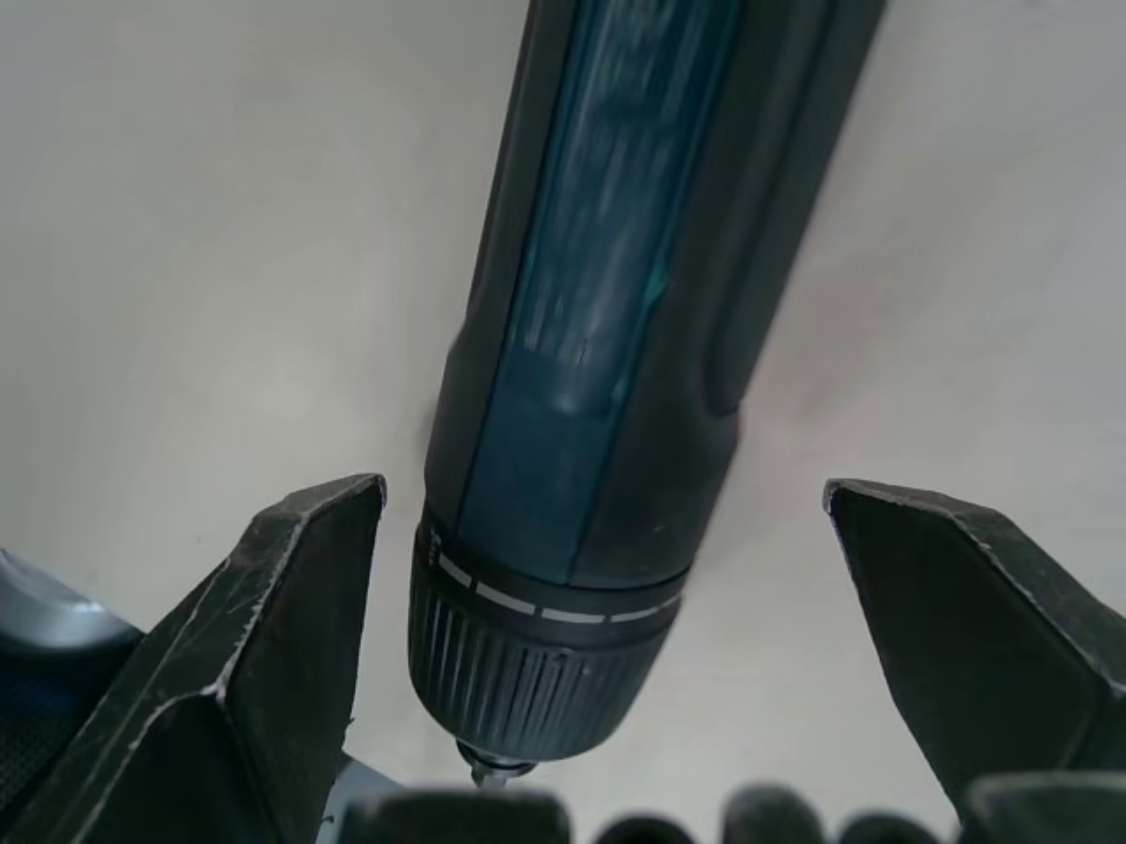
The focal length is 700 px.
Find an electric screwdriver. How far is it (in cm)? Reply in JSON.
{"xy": [674, 123], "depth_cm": 6.5}
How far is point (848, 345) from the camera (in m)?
0.097
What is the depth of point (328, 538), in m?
0.084
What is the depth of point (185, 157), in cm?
9.7
